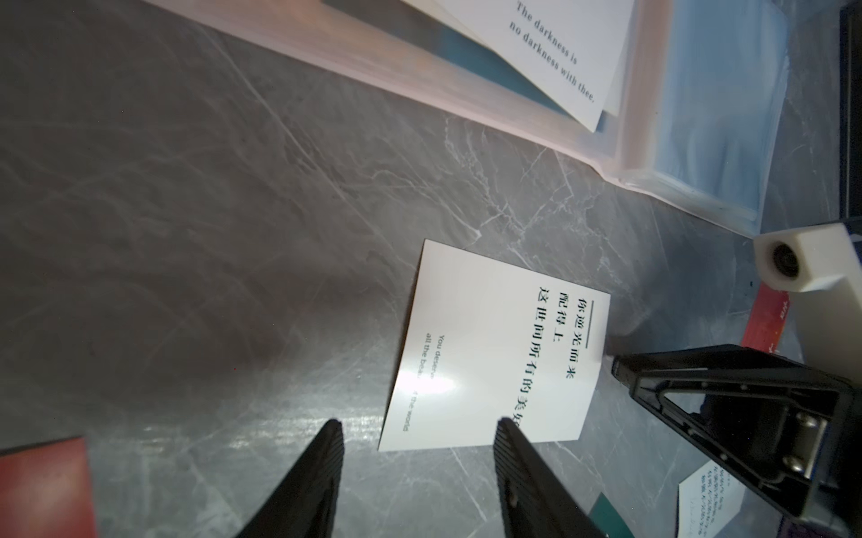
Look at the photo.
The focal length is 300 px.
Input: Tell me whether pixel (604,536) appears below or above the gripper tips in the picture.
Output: below
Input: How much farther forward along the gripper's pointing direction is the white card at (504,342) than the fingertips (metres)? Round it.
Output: 0.07 m
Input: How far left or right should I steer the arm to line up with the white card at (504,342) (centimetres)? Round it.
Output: right by 4 cm
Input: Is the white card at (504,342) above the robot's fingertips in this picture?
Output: yes
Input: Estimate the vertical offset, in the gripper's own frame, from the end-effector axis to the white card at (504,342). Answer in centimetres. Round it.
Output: down by 2 cm
